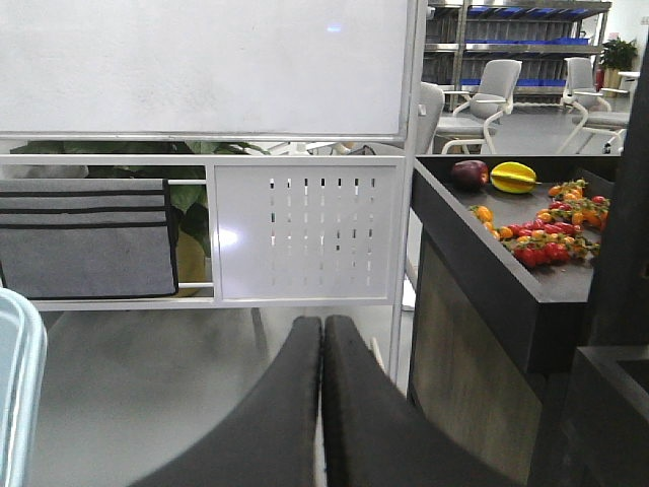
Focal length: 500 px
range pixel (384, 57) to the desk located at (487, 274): 54.8 cm
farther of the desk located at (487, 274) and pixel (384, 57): pixel (384, 57)
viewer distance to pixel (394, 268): 122.6 cm
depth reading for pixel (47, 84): 104.6 cm
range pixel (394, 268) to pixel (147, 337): 104.2 cm
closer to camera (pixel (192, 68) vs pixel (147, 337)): pixel (192, 68)
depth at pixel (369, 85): 108.3 cm
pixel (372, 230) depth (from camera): 120.6 cm
